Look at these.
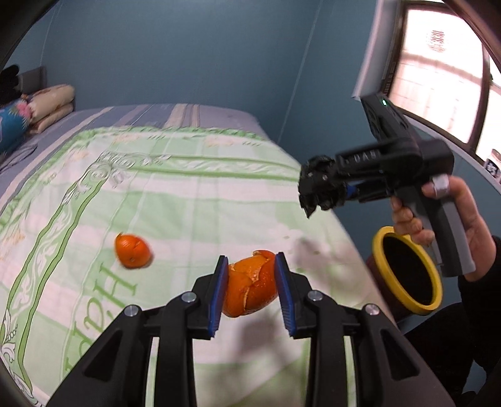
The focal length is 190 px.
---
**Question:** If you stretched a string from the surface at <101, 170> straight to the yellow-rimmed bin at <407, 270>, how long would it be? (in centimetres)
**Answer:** 94.3

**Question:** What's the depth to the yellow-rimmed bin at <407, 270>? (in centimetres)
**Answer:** 42.9

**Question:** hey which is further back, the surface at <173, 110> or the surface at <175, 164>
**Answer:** surface at <173, 110>

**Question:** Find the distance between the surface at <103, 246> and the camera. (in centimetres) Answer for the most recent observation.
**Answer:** 25.8

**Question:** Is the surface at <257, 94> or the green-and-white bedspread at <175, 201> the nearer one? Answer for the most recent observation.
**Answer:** green-and-white bedspread at <175, 201>

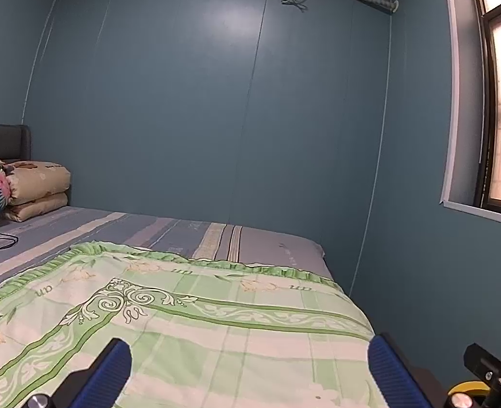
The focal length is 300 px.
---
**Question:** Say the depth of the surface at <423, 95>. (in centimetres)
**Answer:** 121.7

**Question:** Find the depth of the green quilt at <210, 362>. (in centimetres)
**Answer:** 46.5

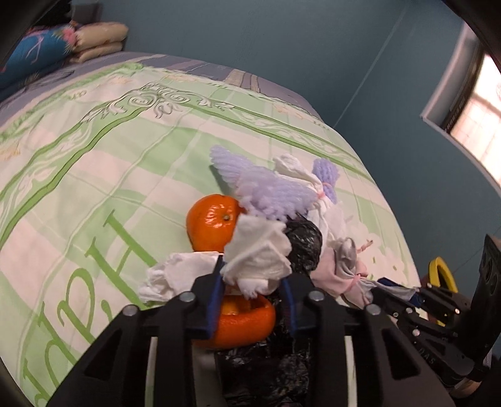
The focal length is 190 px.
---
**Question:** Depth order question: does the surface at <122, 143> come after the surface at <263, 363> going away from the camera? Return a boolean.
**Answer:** true

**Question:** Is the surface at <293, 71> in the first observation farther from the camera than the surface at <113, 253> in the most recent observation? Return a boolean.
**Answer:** true

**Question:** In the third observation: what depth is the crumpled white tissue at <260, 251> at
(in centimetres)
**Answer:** 8.4

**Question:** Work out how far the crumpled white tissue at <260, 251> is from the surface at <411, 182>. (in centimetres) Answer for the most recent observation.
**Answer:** 93.2

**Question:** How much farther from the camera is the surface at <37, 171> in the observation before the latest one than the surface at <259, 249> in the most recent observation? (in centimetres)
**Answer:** 140.5

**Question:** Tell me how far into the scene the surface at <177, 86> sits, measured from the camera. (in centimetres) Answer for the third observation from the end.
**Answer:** 125.0

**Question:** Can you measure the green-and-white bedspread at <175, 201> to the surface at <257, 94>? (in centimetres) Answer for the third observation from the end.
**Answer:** 144.5

